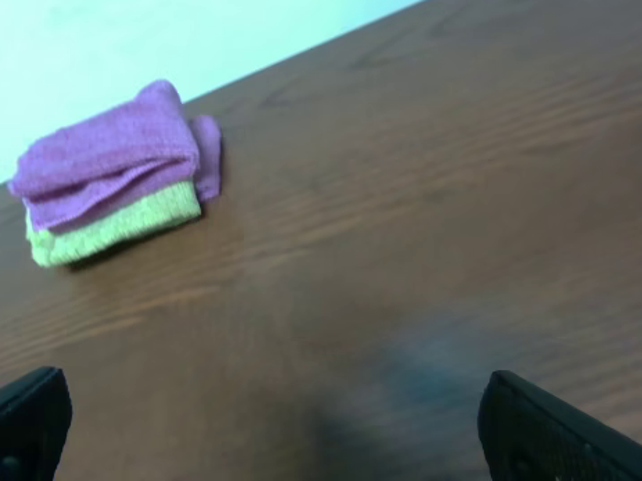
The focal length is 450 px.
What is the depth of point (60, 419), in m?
0.09
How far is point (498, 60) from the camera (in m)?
0.42
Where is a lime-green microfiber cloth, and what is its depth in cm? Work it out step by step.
Pixel: (165, 208)
Edge pixels: (29, 242), (199, 207)
Apparent size = √((199 − 29)² + (242 − 207)²) = 174 px
Actual size ≈ 14.2 cm
Depth = focal length × actual size / apparent size = 450 × 14.2 / 174 = 36.7 cm
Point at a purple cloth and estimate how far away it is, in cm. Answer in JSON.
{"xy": [132, 150], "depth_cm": 35.7}
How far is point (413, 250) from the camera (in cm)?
29.5
